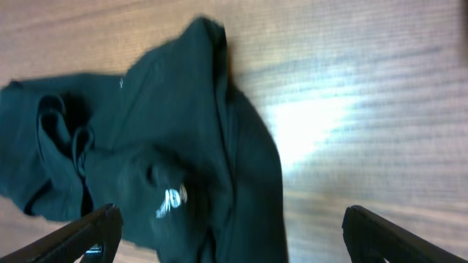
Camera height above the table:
21.7 cm.
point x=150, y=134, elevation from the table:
3.8 cm.
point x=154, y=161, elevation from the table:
6.4 cm.
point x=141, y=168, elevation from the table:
6.8 cm.
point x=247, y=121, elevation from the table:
1.7 cm.
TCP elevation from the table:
12.4 cm.
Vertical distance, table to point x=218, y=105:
3.7 cm.
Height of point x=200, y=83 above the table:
4.5 cm.
